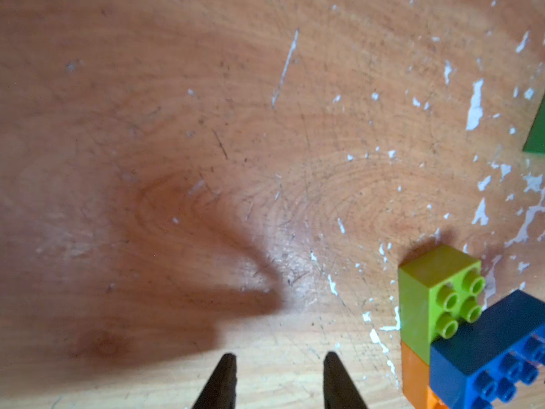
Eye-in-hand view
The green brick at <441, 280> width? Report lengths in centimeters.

roughly 5.1 centimeters

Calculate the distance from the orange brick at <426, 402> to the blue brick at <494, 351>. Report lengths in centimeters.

Around 5.1 centimeters.

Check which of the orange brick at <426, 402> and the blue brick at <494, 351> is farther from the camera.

Probably the orange brick.

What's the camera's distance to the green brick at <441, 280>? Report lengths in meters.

Close to 0.118 meters.

